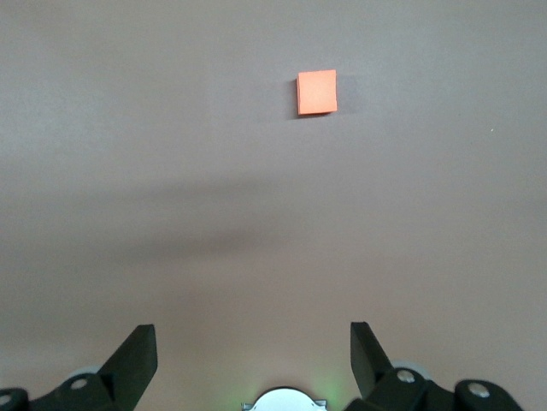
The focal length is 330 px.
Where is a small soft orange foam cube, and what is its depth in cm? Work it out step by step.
Position in the image: (316, 86)
Edges: (315, 71), (318, 113)
Apparent size = sqrt((318 - 315)^2 + (113 - 71)^2) = 42 px
True size ≈ 6.5 cm
Distance from the camera = focal length * true size / apparent size = 330 * 6.5 / 42 = 51.1 cm
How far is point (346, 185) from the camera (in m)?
0.61
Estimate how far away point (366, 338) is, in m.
0.13
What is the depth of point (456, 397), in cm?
9.7
